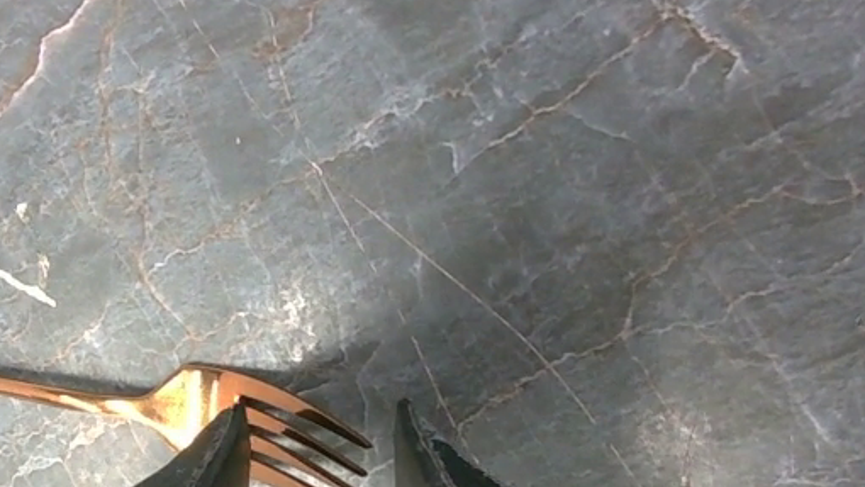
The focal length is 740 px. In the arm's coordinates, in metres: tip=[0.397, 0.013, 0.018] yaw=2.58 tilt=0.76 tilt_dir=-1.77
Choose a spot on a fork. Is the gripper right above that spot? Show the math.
Fork: pixel (180, 406)
Where the gripper would land: (335, 410)
Gap right in the picture ≈ -0.038 m
Gap up in the picture ≈ -0.002 m
Picture right, in the arm's axes = (cos(yaw), sin(yaw)) = (cos(2.58), sin(2.58)) = (-0.846, 0.533)
Picture up, in the arm's axes = (-sin(yaw), cos(yaw)) = (-0.533, -0.846)
Move = gap right × picture right + gap up × picture up = -0.038 × (-0.846, 0.533) + (-0.002) × (-0.533, -0.846) = (0.033, -0.019) m
New position = tip + move = (0.397, 0.013) + (0.033, -0.019) = (0.430, -0.006) m
Distance to move = √(0.033² + (-0.019)²) = 0.038 m
Lined up (within 0.02 m)? 0.038 ≥ 0.02, so no
